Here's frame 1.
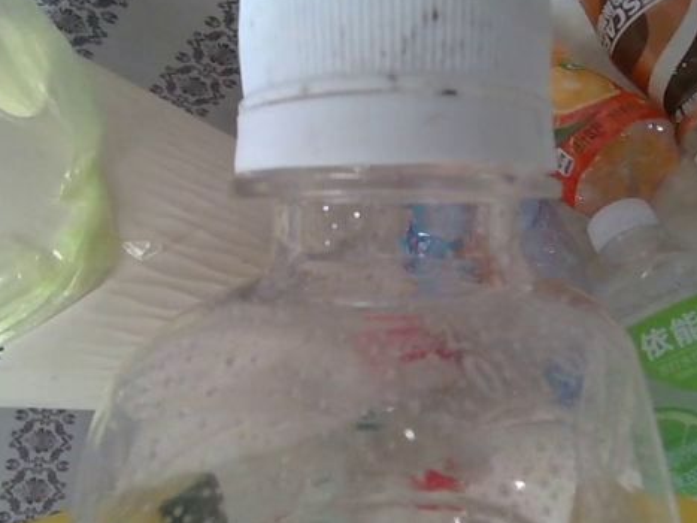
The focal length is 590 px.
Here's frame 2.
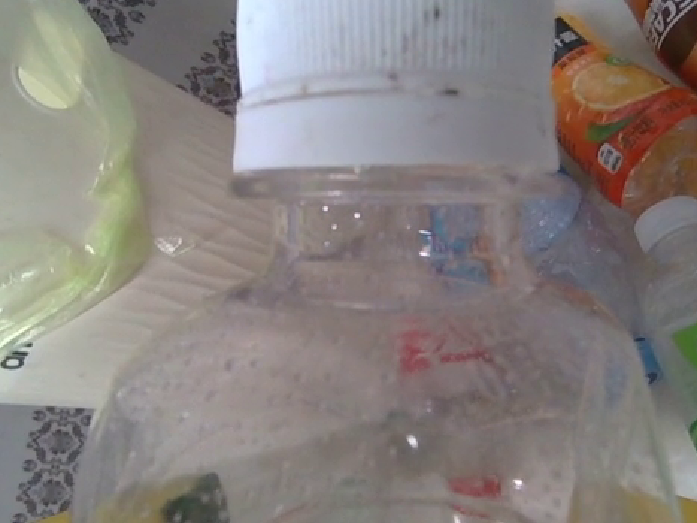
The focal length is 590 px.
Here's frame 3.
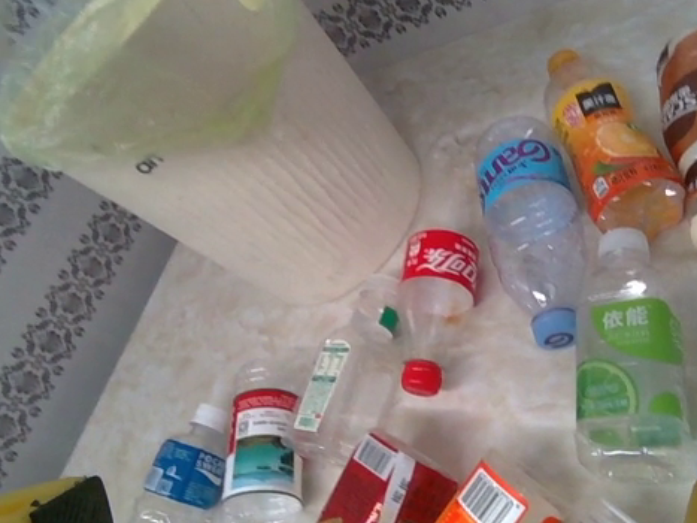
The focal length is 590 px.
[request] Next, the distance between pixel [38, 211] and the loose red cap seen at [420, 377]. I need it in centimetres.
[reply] 64.4 centimetres
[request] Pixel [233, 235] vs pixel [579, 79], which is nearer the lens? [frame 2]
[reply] Pixel [579, 79]
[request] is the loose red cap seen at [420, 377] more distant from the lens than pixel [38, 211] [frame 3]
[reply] No
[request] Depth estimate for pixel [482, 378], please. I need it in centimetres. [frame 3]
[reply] 43.8 centimetres
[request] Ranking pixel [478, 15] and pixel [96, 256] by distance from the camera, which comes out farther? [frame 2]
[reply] Pixel [96, 256]
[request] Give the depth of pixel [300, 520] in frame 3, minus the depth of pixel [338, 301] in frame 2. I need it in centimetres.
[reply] 39.3 centimetres
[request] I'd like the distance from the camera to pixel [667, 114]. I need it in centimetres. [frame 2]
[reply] 25.9 centimetres
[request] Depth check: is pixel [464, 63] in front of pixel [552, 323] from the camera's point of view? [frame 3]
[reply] No
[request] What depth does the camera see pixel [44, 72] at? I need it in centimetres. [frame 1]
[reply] 31.8 centimetres
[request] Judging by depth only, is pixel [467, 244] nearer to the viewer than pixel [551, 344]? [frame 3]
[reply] No
